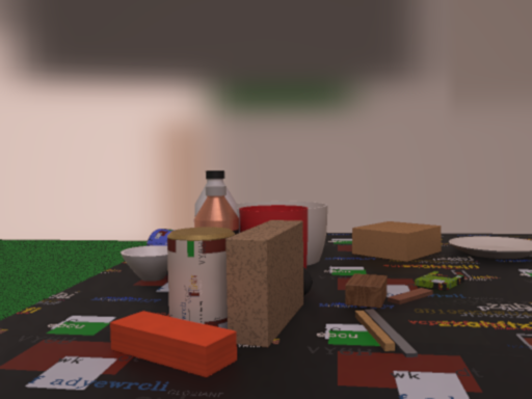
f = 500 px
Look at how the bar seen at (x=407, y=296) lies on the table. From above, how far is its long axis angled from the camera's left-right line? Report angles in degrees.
38
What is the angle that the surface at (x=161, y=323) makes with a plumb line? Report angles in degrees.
90
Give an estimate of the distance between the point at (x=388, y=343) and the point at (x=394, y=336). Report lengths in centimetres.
3.3
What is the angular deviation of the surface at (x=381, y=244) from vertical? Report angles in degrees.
0
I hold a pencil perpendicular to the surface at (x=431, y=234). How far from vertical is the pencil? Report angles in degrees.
89
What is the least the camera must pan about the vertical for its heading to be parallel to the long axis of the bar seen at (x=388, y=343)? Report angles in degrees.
5
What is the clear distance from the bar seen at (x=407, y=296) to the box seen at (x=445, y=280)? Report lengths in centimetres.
2.7
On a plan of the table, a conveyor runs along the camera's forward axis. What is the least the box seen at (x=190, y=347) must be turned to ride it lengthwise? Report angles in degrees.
57
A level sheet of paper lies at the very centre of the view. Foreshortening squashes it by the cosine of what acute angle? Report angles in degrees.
86
